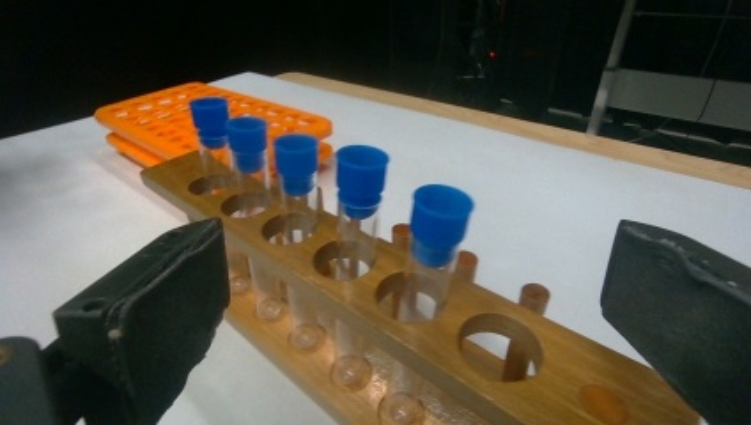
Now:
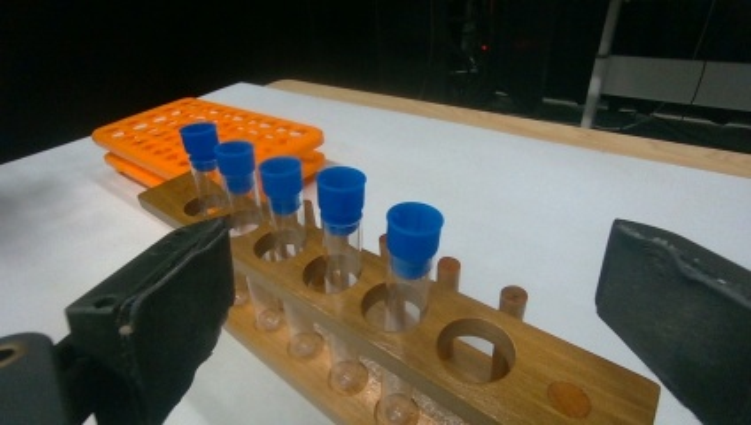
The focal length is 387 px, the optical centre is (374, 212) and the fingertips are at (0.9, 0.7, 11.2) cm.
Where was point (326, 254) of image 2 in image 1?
[339, 239]
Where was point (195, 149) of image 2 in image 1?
[205, 124]
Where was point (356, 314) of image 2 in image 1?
[370, 303]
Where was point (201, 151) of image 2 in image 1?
[210, 126]
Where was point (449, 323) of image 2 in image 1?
[469, 317]
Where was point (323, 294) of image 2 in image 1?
[334, 281]
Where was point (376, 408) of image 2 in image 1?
[380, 406]
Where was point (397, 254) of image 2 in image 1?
[422, 238]
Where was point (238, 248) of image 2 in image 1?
[244, 231]
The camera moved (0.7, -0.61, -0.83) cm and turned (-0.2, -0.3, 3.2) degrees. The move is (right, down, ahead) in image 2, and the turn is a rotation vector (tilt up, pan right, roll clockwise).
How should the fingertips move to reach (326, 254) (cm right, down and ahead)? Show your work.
Match in image 1: (339, 239)
Lens distortion: small
Corrected for the turn = (339, 239) rotated by (0.2, 0.3, -3.2) degrees = (343, 239)
Shift in x = 343 − 326 = 17 px
Pixels from centre = 343 − 374 = -31 px
Depth = (focal length × move right − pixels from centre × move ahead) ÷ shift = (387 × 0.7 − (-31) × (-0.83)) ÷ 17 = (270.9 − 25.73) ÷ 17 = 245.17 ÷ 17 = 14.4 cm
Right of the camera = (x − centre x) × depth ÷ focal length = (326 − 374) × 14.4 ÷ 387 = -1.8 cm
Down from the camera = (y − centre y) × depth ÷ focal length = (254 − 212) × 14.4 ÷ 387 = 1.6 cm
From the fingertips = (right, down, depth) − fingertips = (-1.8, 1.6, 14.4) − (0.9, 0.7, 11.2) = (-2.7, 0.9, 3.2) cm
Between the fingers? no
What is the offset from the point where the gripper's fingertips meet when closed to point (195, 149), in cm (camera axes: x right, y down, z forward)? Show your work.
Match in image 1: (205, 124)
Lens distortion: small
Corrected for the turn = (205, 124) rotated by (0.2, 0.3, -3.2) degrees = (203, 132)
Shift in y = 132 − 149 = -17 px
Pixels from centre = 132 − 212 = -80 px
Depth = (focal length × move down − pixels from centre × move ahead) ÷ shift = (387 × (-0.61) − (-80) × (-0.83)) ÷ (-17) = (-236.07 − 66.4) ÷ (-17) = -302.47 ÷ (-17) = 17.8 cm
Right of the camera = (x − centre x) × depth ÷ focal length = (195 − 374) × 17.8 ÷ 387 = -8.2 cm
Down from the camera = (y − centre y) × depth ÷ focal length = (149 − 212) × 17.8 ÷ 387 = -2.9 cm
From the fingertips = (right, down, depth) − fingertips = (-8.2, -2.9, 17.8) − (0.9, 0.7, 11.2) = (-9.1, -3.6, 6.6) cm
Between the fingers? no
